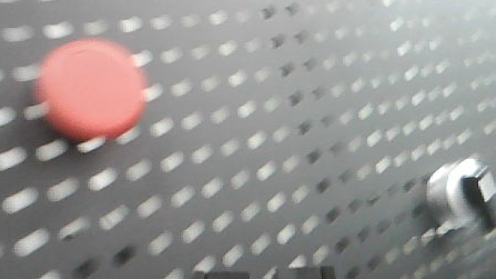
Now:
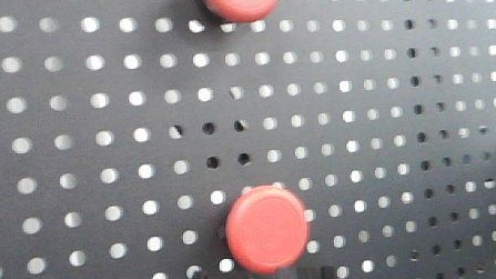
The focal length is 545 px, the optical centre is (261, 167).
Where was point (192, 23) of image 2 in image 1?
[42, 151]
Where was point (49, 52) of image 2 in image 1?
out of view
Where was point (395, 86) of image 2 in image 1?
[292, 168]
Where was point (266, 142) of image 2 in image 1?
[159, 269]
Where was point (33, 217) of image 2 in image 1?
out of view
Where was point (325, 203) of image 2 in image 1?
out of view
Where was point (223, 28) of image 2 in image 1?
[81, 148]
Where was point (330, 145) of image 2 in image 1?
[233, 250]
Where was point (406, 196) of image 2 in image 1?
out of view
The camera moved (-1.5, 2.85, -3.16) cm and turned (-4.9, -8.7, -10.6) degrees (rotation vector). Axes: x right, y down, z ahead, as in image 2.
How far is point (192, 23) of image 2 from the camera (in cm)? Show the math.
Same point in image 1: (42, 151)
Lens distortion: small
With the camera's turn undone = (42, 151) rotated by (4.9, 8.7, 10.6) degrees = (142, 75)
Shift in y = 75 − 23 = 52 px
Pixels from centre = 75 − 167 = -92 px
Depth = (focal length × move down − pixels from centre × move ahead) / shift = (545 × 2.85 − (-92) × (-3.16)) / 52 = (1553.25 − 290.72) / 52 = 1262.53 / 52 = 24.3 cm
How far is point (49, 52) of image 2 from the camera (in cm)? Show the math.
Same point in image 1: out of view, so can't triangulate
Depth ≈ 21.9 cm
